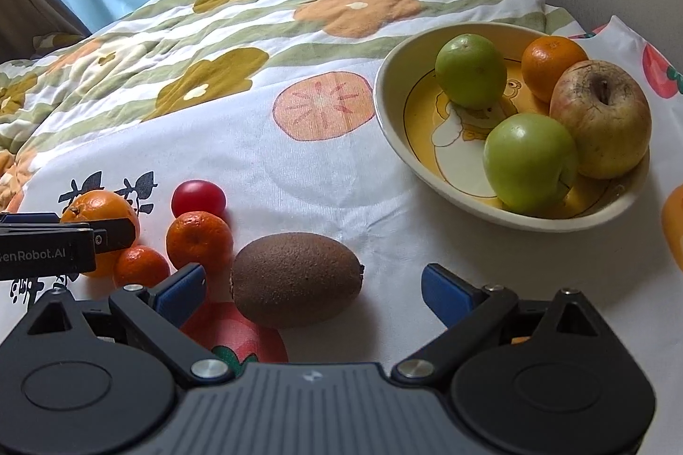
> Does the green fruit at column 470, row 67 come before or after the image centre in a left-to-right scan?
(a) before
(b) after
(b)
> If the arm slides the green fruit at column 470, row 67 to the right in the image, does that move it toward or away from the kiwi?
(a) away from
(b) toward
(a)
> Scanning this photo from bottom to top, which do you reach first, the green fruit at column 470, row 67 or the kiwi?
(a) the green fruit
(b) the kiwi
(b)
